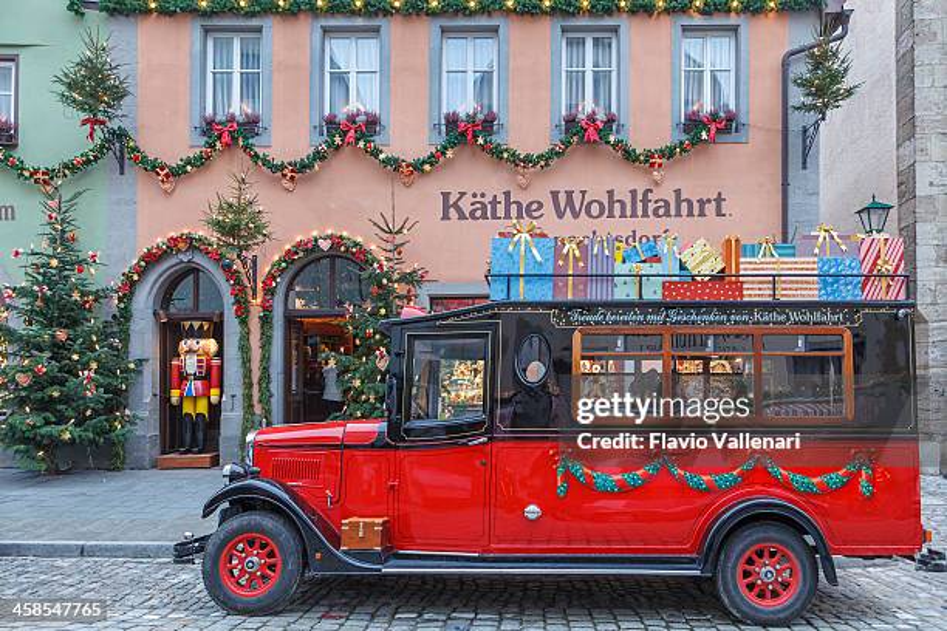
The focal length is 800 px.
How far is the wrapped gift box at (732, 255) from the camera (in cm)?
655.1
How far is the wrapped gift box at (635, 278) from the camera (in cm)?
632.4
